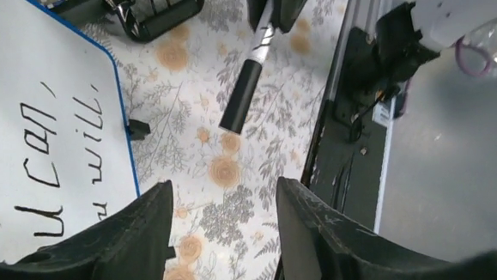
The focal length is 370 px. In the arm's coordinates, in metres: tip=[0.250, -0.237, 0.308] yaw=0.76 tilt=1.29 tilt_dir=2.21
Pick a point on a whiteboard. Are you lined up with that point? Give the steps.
Whiteboard: at (40, 179)
Where the gripper would land if lowered vertically: (124, 251)
Offset right in the picture ≈ -0.084 m
Offset up in the picture ≈ 0.037 m
Picture right, in the arm's axes = (cos(yaw), sin(yaw)) = (cos(0.76), sin(0.76)) = (0.725, 0.689)
Picture up, in the arm's axes = (-sin(yaw), cos(yaw)) = (-0.689, 0.725)
Move = offset right · picture right + offset up · picture up = -0.084 · (0.725, 0.689) + 0.037 · (-0.689, 0.725) = (-0.086, -0.031) m
Target = tip + move = (0.250, -0.237) + (-0.086, -0.031) = (0.164, -0.268) m
Distance to move = √((-0.086)² + (-0.031)²) = 0.091 m
Lined up (within 0.02 m)? 0.091 ≥ 0.02, so no
